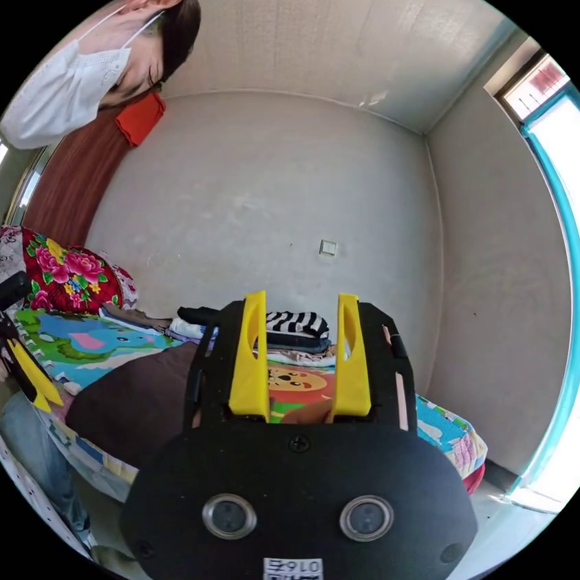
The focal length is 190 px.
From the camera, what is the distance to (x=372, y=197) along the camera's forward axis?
180.5 cm

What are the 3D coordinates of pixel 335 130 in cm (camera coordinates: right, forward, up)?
(52.4, 185.0, 194.3)

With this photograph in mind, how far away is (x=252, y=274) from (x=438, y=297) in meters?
2.022

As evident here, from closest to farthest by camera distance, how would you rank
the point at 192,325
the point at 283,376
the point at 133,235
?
the point at 283,376 → the point at 192,325 → the point at 133,235

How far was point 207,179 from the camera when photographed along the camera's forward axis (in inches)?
66.73

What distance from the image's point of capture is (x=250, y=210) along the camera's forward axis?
5.566 ft

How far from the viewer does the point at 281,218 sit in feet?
5.605

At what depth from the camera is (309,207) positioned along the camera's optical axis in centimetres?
173.8

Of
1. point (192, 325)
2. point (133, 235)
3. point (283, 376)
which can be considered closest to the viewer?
point (283, 376)

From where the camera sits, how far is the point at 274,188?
1731 millimetres

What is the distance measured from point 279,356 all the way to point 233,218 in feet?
4.203

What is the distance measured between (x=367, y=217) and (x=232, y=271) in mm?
1409

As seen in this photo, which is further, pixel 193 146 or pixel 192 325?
pixel 193 146

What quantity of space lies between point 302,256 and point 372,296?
2.489ft

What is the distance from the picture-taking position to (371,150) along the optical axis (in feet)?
6.121

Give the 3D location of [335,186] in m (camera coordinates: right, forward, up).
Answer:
(0.452, 1.781, 1.063)

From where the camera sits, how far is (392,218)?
180.8 centimetres

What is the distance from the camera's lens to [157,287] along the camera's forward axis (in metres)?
1.565

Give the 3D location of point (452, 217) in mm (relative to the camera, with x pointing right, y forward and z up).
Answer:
(1876, 1672, 865)

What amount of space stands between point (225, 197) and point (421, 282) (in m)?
2.190

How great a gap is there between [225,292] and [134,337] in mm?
858

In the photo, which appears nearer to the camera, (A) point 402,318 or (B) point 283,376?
(B) point 283,376

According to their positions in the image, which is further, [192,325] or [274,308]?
[274,308]
